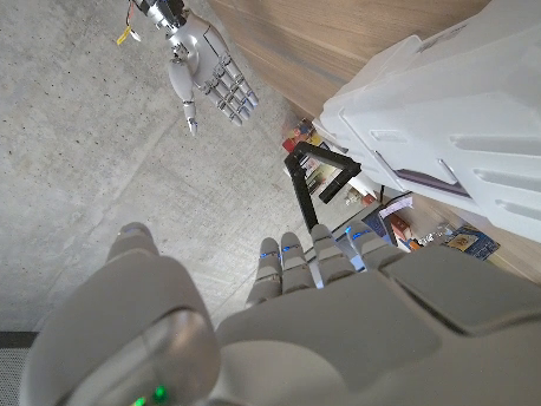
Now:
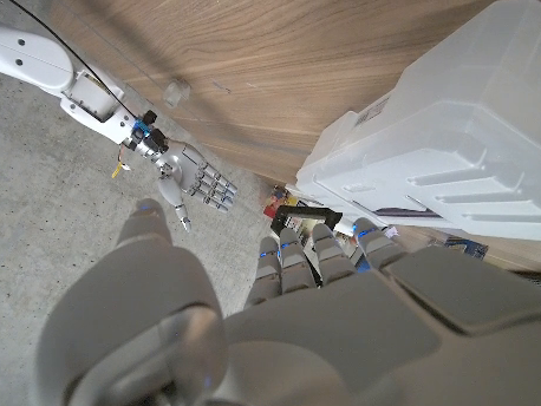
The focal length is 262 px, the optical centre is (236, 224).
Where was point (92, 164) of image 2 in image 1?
[107, 32]
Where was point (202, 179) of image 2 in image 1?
[221, 78]
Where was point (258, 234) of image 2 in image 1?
[270, 166]
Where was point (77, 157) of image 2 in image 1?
[91, 17]
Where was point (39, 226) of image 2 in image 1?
[44, 88]
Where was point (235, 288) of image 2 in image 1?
[234, 212]
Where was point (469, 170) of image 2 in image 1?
[540, 140]
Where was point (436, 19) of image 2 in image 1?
out of view
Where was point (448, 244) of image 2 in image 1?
[459, 232]
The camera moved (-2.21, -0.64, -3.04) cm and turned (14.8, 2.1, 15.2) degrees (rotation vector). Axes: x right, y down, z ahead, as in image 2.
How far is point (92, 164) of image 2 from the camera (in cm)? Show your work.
In image 1: (107, 32)
Lens distortion: small, but non-square pixels can throw off triangulation
Depth by eye ≈ 86.2 cm
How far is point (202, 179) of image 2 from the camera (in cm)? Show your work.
In image 1: (221, 78)
Lens distortion: small, but non-square pixels can throw off triangulation
Depth by eye ≈ 58.7 cm
